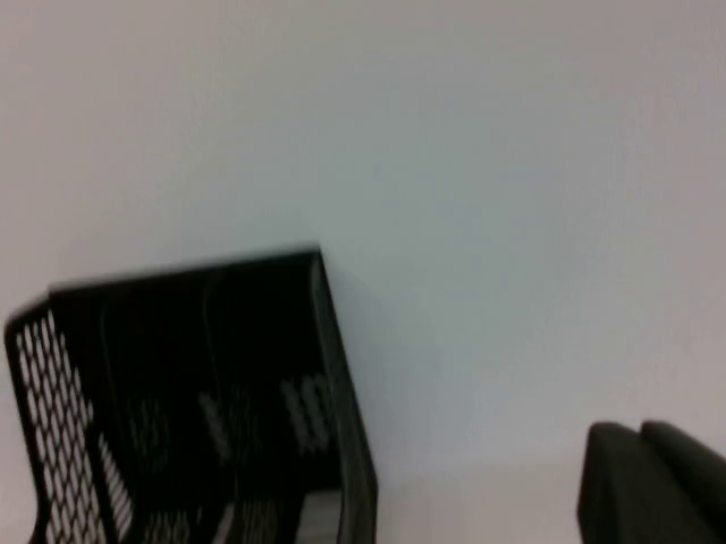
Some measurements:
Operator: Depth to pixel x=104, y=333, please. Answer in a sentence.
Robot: Looking through the camera, pixel x=104, y=333 is about 59.1 cm away.
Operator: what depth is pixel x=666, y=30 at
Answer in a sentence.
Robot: Measured from the camera, pixel x=666, y=30 is 54.3 cm away.
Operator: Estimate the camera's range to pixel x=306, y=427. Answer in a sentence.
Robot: Measured from the camera, pixel x=306, y=427 is 66.4 cm away.
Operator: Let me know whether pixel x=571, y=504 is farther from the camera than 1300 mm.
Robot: no
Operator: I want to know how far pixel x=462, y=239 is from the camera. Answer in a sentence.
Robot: Pixel x=462, y=239 is at a depth of 60.9 cm.
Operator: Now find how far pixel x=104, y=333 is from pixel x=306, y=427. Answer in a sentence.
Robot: The segment joining pixel x=306, y=427 and pixel x=104, y=333 has a length of 20.6 cm.
